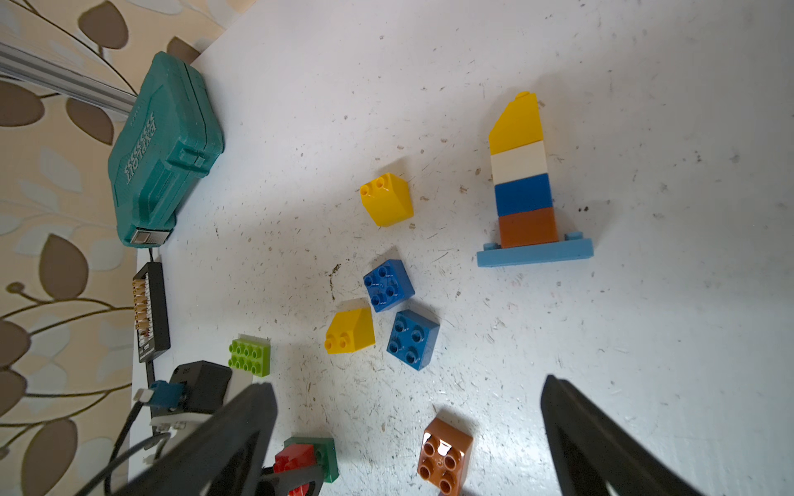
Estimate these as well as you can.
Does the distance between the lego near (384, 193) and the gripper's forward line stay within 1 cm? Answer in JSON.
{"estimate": false}
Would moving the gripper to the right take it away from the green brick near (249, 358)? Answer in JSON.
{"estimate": true}
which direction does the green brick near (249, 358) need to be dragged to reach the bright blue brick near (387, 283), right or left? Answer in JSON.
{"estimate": "right"}
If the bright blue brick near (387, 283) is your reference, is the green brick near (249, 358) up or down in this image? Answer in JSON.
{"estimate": "down"}
